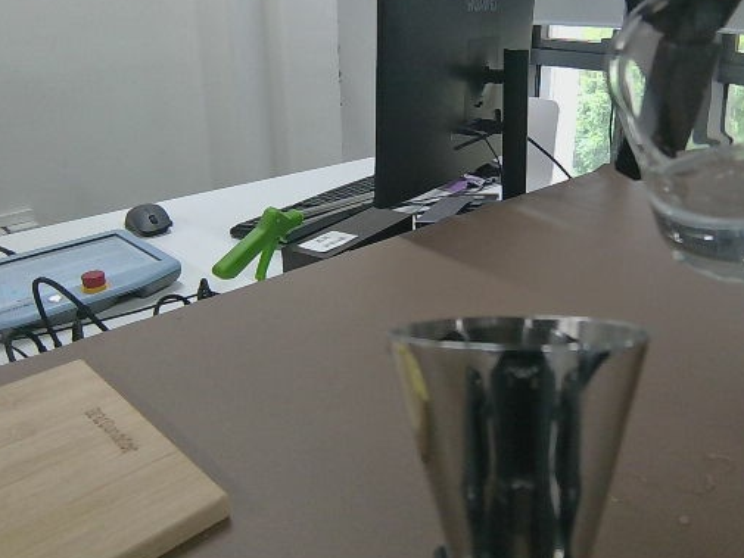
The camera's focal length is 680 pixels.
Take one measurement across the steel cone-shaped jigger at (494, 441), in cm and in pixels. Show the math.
Real span ~ 4.6 cm
Opposite edges: (416, 441), (619, 441)
Apparent span = 619 - 416 = 203 px
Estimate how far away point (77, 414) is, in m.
0.50
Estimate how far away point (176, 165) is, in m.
2.73
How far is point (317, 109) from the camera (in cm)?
247.1
